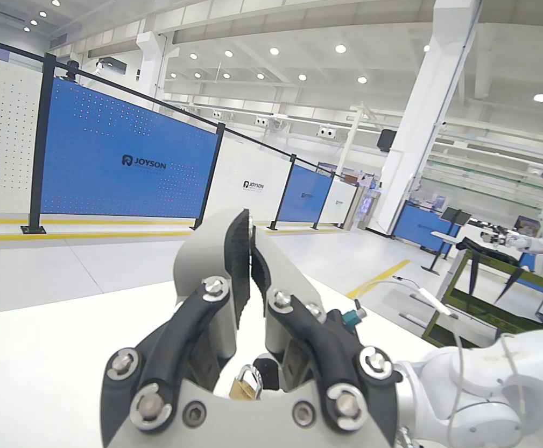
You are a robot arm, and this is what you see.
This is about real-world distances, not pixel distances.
Can you estimate how far the point at <149, 169> is from the point at <282, 135>? Roughly is fine.
Between the point at <282, 135> and the point at <149, 169>, the distance is 5.3 m.

Can you estimate how far the point at <498, 351> is from the point at <93, 344>? Roughly is fine.
Between the point at <93, 344> and the point at <498, 351>, the distance is 0.5 m.

Can you estimate how far the point at <184, 67> is from the point at <295, 130>? Roughly is fine.
Between the point at <295, 130> and the point at <184, 67>, the distance is 3.9 m.

Is the point at <298, 227> nearer to the point the photo was taken from than the point at <184, 67>? Reply YES or NO.
YES

Okay, the point at <149, 169> versus the point at <93, 344>: which one's closer to the camera?
Looking at the point at <149, 169> and the point at <93, 344>, the camera sits closer to the point at <93, 344>.

Estimate the camera's range to the point at <498, 351>. Roughly is fine.
The depth of the point at <498, 351> is 0.3 m.

Camera-to-point at <282, 135> range? Roughly is fine.
The distance between the lens and the point at <282, 135> is 7.0 m.

distance from camera to the point at <295, 130>? Roughly is fine.
Relative to the camera, the point at <295, 130> sits at a depth of 7.0 m.

